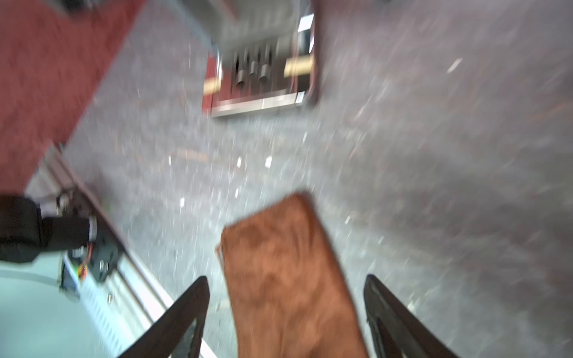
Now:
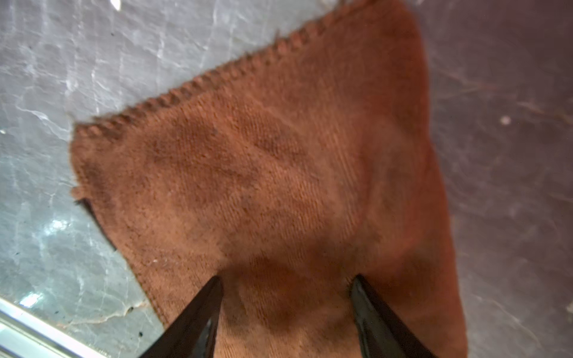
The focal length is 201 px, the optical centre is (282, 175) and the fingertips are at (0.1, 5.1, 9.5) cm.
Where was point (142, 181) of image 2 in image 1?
[238, 241]
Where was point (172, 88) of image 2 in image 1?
[248, 215]
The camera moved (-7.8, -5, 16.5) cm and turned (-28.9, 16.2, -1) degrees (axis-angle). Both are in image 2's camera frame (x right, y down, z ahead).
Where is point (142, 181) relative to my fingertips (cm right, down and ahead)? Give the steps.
Match in image 1: (238, 241)
Lens distortion: small, but non-square pixels can throw off triangulation
Depth ~ 8.8 cm
Right of the camera = (x - centre x) * depth / focal length = (142 - 282) * 8.8 / 201 = -6.1 cm
Down from the camera = (y - centre y) * depth / focal length = (181 - 175) * 8.8 / 201 = 0.3 cm
From the fingertips = (right, down, depth) - fingertips = (-6.1, 0.3, 8.8) - (0.1, 5.1, 9.5) = (-6.2, -4.8, -0.7) cm
Would the fingertips close on that exact spot? no
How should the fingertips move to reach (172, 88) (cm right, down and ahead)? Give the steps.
Match in image 1: (248, 215)
Lens distortion: small, but non-square pixels can throw off triangulation
Depth ~ 8.2 cm
Right of the camera ~ -4.5 cm
Down from the camera ~ -3.3 cm
From the fingertips = (right, down, depth) - fingertips = (-4.5, -3.3, 8.2) - (0.1, 5.1, 9.5) = (-4.6, -8.4, -1.3) cm
Would the fingertips close on that exact spot? no
